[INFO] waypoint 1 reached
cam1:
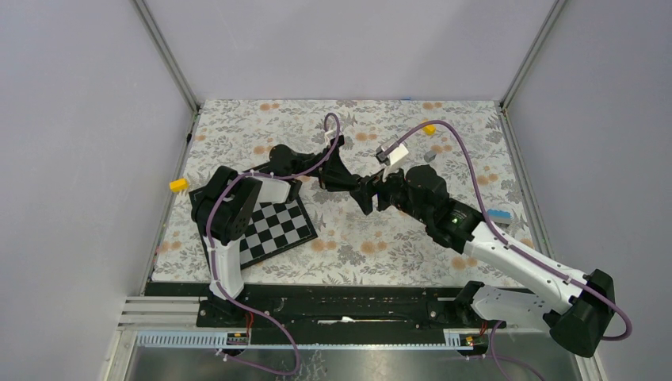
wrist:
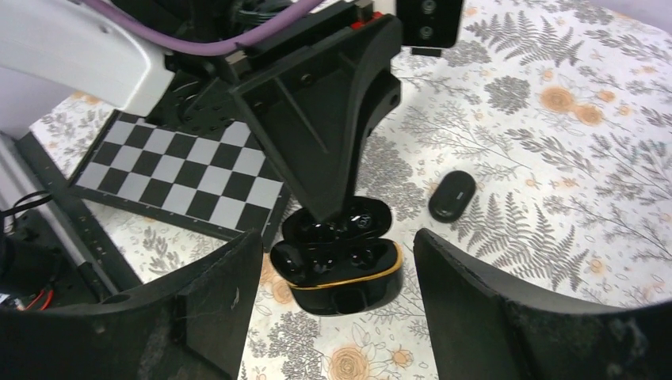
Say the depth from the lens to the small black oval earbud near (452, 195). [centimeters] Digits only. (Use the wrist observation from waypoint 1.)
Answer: 38.1
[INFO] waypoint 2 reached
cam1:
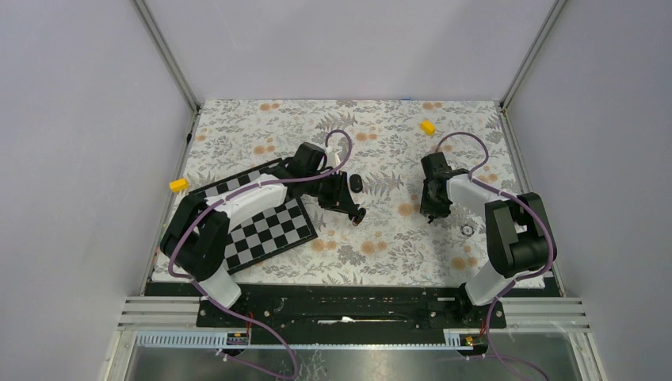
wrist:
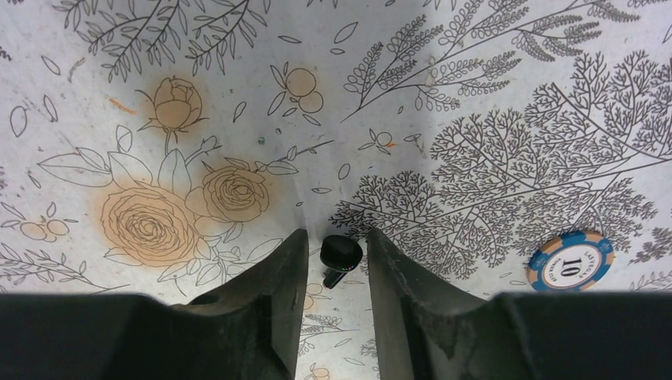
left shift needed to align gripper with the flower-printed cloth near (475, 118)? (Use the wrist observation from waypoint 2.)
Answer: No.
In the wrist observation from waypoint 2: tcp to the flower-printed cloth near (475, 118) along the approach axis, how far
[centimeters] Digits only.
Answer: 2.1
